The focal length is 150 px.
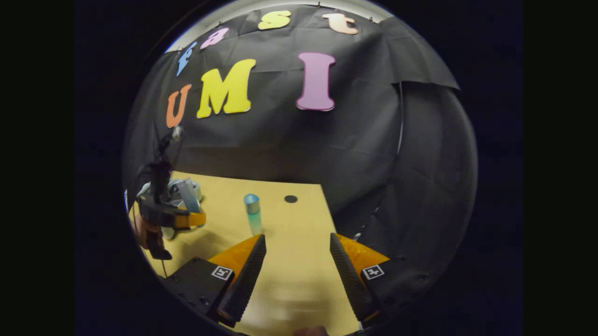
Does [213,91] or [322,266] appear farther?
[213,91]

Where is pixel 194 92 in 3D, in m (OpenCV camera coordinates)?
(-0.566, -0.569, 0.563)

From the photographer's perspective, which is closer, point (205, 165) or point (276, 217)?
point (276, 217)

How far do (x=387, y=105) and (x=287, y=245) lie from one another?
869 millimetres

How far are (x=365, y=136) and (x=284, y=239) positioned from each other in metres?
0.649

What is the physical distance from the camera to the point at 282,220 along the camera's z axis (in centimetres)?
51.1

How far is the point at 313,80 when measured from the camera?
1.806 ft

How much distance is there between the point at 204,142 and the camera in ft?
2.265

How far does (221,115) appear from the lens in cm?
63.3

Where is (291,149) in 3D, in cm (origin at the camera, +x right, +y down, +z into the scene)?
(-2.1, -17.8, 70.6)

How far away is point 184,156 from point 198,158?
0.360 feet

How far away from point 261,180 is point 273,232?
15.42 inches

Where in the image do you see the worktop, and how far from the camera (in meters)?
[299,224], 0.498 meters

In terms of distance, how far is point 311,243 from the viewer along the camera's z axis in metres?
0.417

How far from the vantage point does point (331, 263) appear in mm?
346

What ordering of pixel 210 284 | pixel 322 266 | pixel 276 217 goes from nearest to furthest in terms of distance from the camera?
pixel 210 284 < pixel 322 266 < pixel 276 217

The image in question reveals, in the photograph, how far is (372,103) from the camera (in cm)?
61.2

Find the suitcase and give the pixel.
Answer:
(175, 189)

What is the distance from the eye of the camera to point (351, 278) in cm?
7.7
